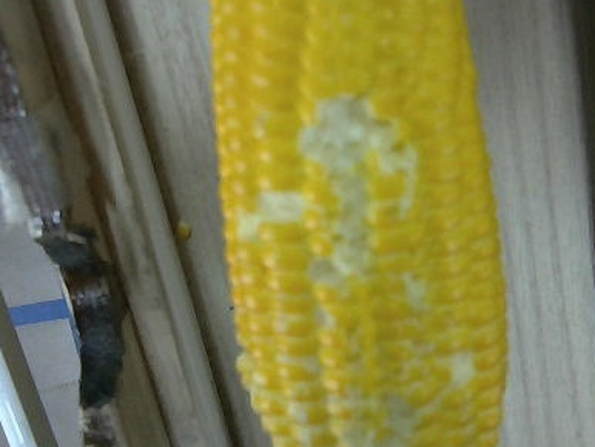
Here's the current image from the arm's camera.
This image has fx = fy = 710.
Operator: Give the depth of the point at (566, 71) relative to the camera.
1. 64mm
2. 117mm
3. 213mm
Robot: 3.
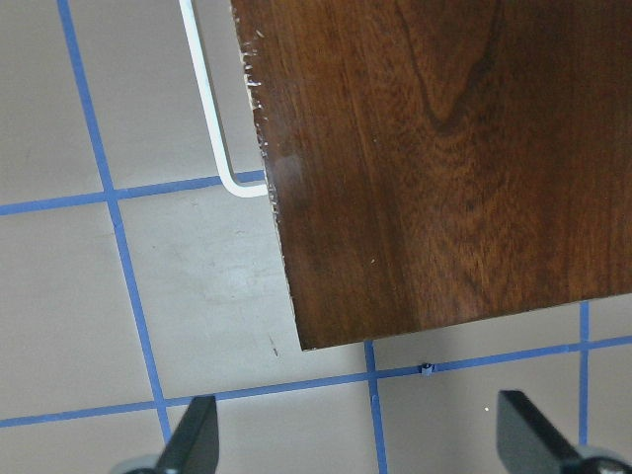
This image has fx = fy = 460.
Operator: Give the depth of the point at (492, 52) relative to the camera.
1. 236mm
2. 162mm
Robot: 1.
